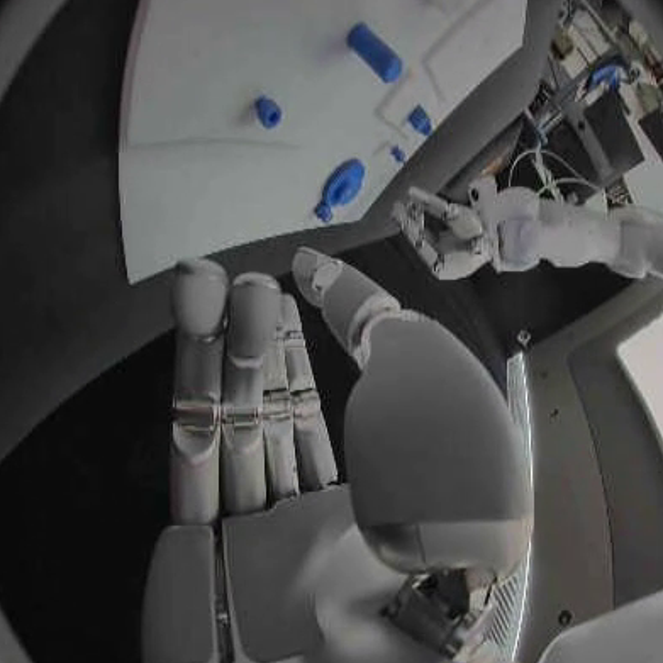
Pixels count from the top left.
What's the distance to the spot at (321, 119) from the camera position?
(1) 17 cm (2) 10 cm
=> 1
How much depth separates the spot at (268, 200) from the spot at (411, 150)?
(1) 6 cm (2) 17 cm (3) 10 cm
=> 3
Which one is deeper in the image, the spot at (300, 221) or the spot at (224, 141)?
(1) the spot at (300, 221) (2) the spot at (224, 141)
=> 1
Depth ordering question: the spot at (187, 192) in front of the spot at (399, 282) relative to the camera?
(1) Yes (2) No
=> 1
The spot at (224, 141) and the spot at (300, 221): distance?
(1) 4 cm (2) 9 cm (3) 17 cm (4) 2 cm
=> 3
